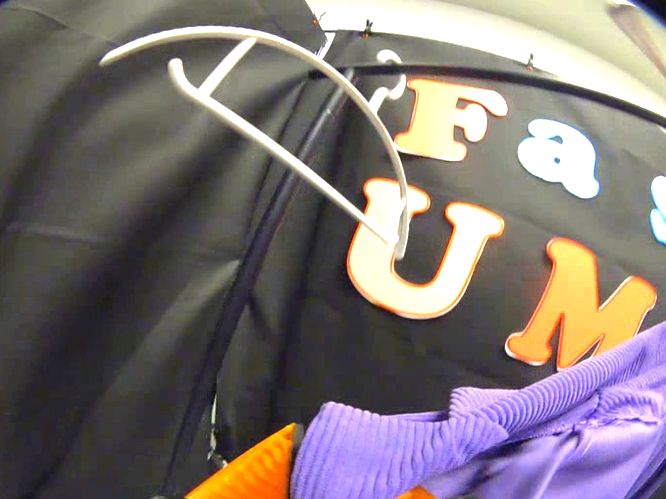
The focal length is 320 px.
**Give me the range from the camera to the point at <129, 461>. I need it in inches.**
I'd estimate 20.2 inches.

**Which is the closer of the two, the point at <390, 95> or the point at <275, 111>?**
Closer: the point at <390, 95>

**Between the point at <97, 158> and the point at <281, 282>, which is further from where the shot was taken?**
The point at <281, 282>, by depth.

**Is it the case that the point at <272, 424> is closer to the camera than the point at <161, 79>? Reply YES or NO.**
NO.

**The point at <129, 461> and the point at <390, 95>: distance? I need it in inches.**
It's about 40.6 inches.

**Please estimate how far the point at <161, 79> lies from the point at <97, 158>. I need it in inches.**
It's about 8.1 inches.

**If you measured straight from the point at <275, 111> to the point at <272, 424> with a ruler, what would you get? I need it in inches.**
About 39.3 inches apart.

